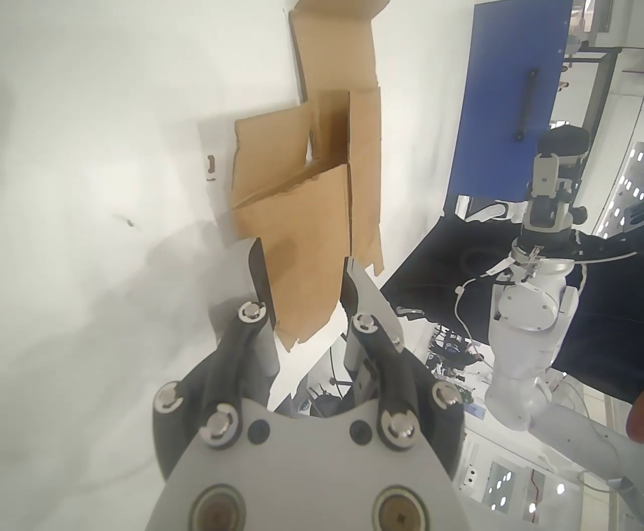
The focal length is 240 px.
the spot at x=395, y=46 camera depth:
206 mm.
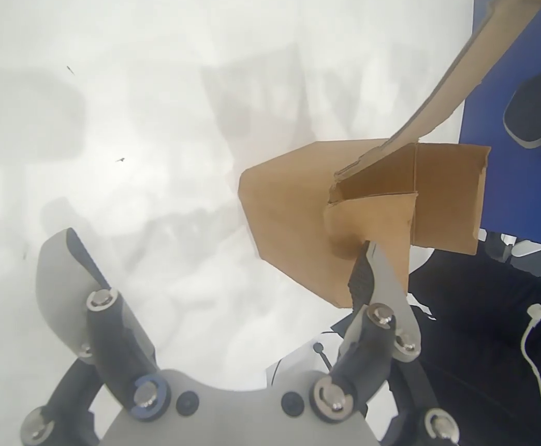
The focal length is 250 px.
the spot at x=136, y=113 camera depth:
131 mm.
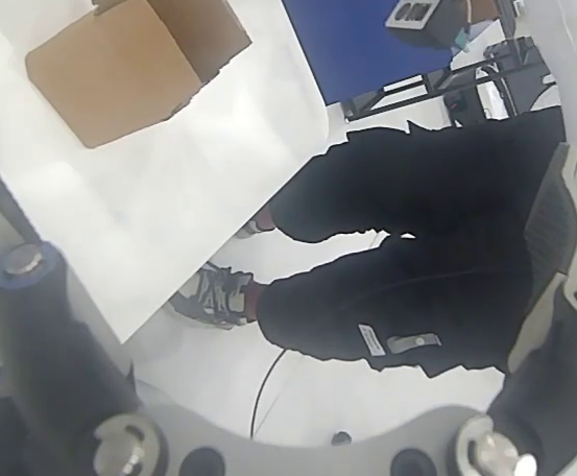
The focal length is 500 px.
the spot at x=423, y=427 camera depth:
68 mm.
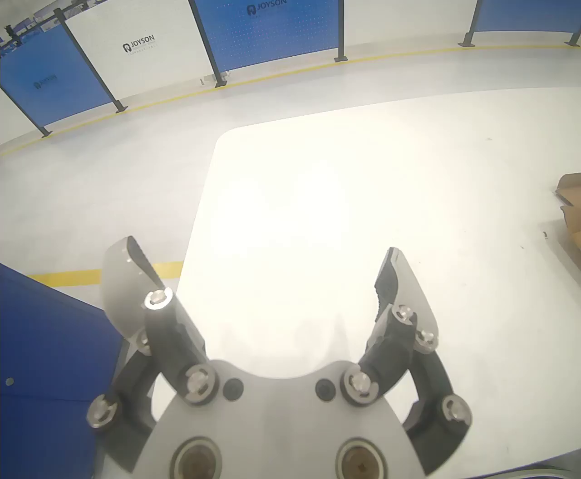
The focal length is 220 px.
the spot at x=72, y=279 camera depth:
1373 mm.
